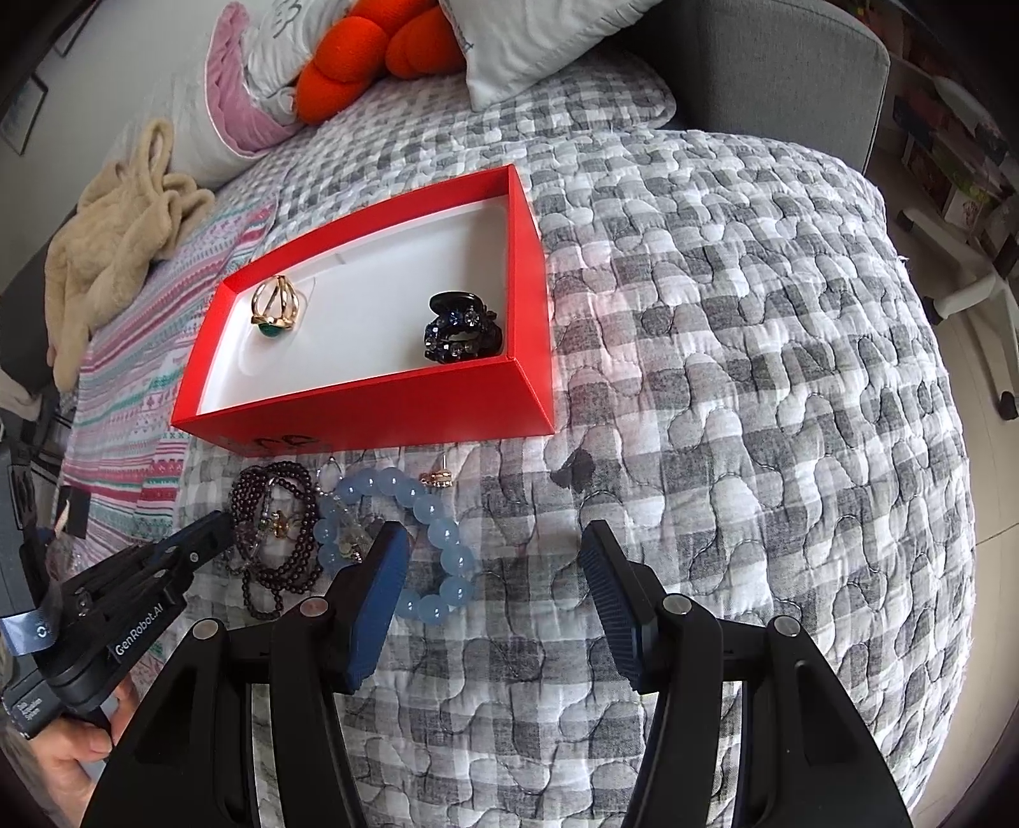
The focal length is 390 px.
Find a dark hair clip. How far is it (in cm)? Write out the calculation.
Pixel: (461, 335)
Edge pixels: (425, 330), (496, 320)
Apparent size = √((496 − 425)² + (330 − 320)²) = 72 px
True size ≈ 2.2 cm
Distance from the camera = focal length × true size / apparent size = 390 × 2.2 / 72 = 11.9 cm
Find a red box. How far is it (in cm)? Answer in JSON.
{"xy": [357, 414], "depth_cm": 13.1}
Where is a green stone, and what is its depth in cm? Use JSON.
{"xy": [272, 330], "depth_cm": 16.4}
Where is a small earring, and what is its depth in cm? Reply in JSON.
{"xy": [439, 478], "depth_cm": 15.3}
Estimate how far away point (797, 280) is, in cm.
13.2
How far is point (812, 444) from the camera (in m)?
0.112
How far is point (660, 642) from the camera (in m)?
0.067
